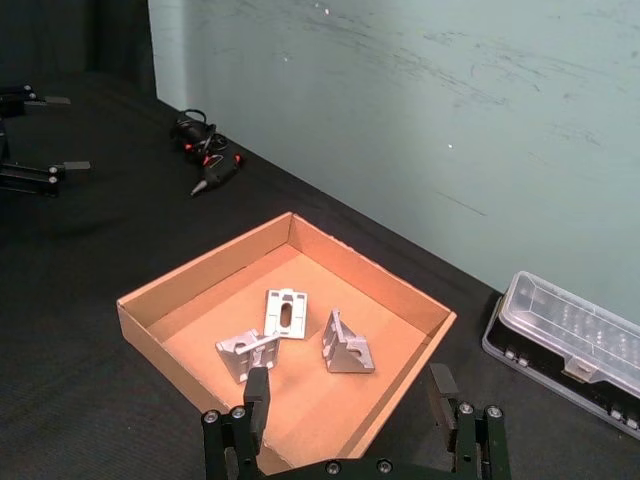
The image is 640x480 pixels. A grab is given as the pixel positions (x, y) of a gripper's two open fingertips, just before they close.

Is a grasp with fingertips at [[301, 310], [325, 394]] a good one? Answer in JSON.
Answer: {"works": false, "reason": "slips"}

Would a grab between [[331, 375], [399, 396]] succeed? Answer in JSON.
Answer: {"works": false, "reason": "finger_hits_object"}

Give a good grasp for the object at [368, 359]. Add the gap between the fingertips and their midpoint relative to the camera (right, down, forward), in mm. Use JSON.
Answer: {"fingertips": [[327, 385], [350, 316]], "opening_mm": 78, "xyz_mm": [17, 90, 331]}

